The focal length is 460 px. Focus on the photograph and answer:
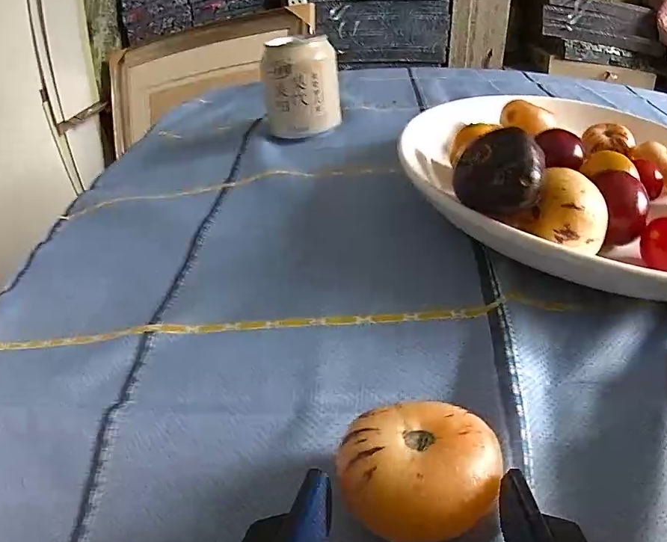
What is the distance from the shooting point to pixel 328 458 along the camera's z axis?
0.481 ft

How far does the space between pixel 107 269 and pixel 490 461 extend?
0.842 feet

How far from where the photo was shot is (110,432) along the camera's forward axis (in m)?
0.17

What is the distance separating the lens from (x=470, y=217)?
0.19 metres

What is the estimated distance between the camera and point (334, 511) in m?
0.13

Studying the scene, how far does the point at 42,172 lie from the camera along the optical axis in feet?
3.71

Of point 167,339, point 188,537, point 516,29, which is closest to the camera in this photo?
point 188,537

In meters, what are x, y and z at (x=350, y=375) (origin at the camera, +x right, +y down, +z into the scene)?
(0.006, 0.040, 0.175)

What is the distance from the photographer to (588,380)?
6.07 inches

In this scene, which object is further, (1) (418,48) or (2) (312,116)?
(1) (418,48)

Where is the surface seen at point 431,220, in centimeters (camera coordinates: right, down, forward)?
(5.5, -3.0, 26.0)

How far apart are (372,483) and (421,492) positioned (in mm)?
13

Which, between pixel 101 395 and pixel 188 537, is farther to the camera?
pixel 101 395

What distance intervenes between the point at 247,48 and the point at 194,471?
1285mm

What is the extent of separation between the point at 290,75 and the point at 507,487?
348 mm

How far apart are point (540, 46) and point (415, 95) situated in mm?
1005

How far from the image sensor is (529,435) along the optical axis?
0.459ft

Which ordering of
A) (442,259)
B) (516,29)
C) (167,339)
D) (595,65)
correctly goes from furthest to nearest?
(516,29) → (595,65) → (442,259) → (167,339)

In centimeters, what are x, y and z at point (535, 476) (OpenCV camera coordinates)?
(6.5, 6.5, 12.7)

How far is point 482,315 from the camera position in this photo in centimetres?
19.3

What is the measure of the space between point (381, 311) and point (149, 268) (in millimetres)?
147

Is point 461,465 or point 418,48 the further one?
point 418,48

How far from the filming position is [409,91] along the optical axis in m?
0.51
